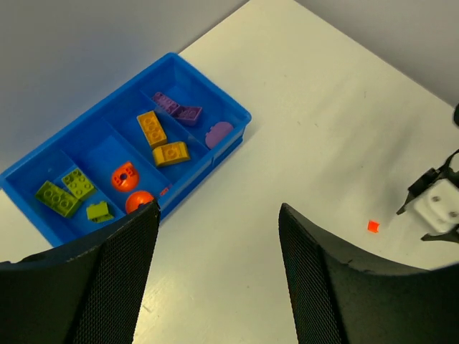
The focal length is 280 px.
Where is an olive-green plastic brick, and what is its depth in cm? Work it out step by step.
Pixel: (50, 193)
Endpoints: (40, 188), (75, 211)
Span in the image = √((75 − 40)² + (211 − 188)²) = 42 px
True span ≈ 6.9 cm
Distance = focal length × true span ÷ span in the image = 280 × 6.9 ÷ 42 = 46.0 cm
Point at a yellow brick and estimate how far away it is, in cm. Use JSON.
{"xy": [148, 122], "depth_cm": 52.4}
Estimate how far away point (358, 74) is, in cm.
63.8
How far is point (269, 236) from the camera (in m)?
0.49
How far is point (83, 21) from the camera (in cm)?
39.3
